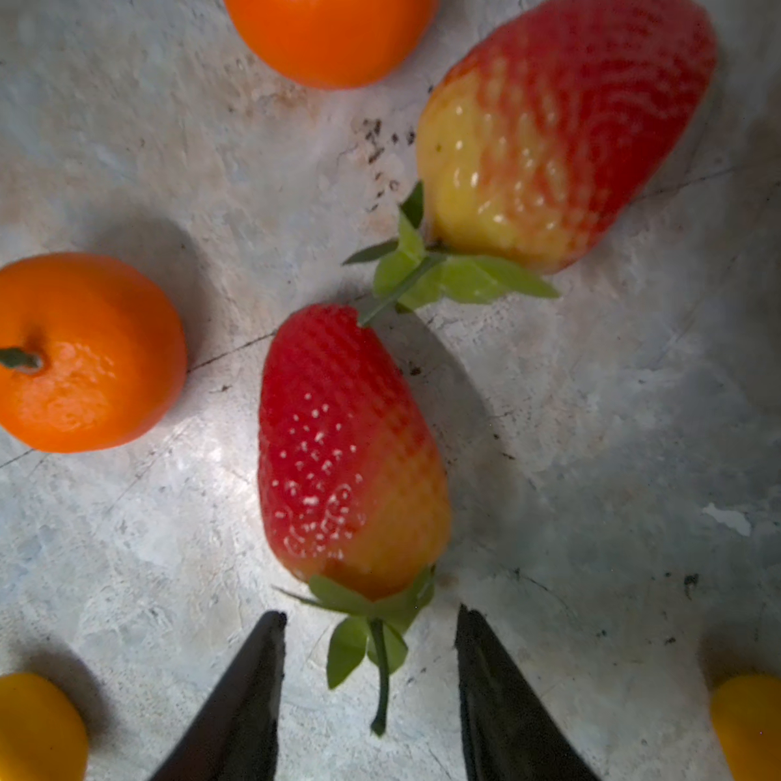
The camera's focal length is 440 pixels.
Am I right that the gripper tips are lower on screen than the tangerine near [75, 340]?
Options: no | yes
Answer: yes
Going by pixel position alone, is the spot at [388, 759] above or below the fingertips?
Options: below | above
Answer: below
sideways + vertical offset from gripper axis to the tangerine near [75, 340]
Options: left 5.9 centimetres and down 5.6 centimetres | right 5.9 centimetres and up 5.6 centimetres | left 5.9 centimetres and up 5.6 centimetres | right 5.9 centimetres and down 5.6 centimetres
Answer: left 5.9 centimetres and up 5.6 centimetres
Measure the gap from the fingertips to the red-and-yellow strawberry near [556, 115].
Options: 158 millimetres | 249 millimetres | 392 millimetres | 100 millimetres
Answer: 100 millimetres
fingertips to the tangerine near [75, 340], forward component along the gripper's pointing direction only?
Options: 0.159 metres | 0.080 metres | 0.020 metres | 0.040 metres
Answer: 0.020 metres
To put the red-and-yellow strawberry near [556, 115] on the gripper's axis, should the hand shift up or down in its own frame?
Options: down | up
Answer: up
